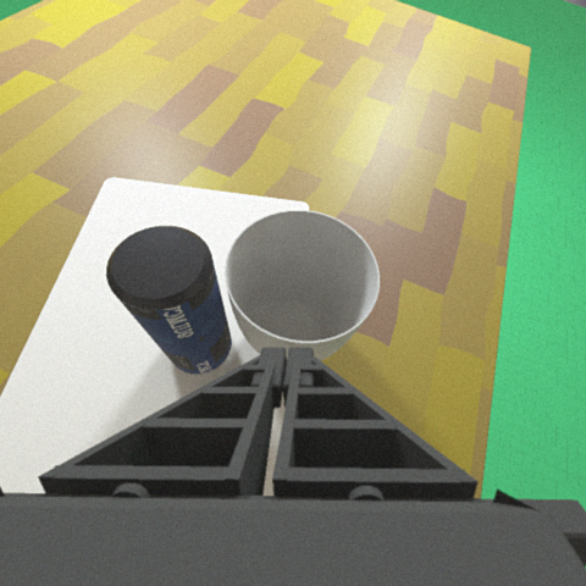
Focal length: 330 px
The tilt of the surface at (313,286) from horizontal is 73°.
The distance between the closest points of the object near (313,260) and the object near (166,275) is 0.4 centimetres.
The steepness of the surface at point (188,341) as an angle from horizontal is 90°.
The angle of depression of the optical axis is 62°.
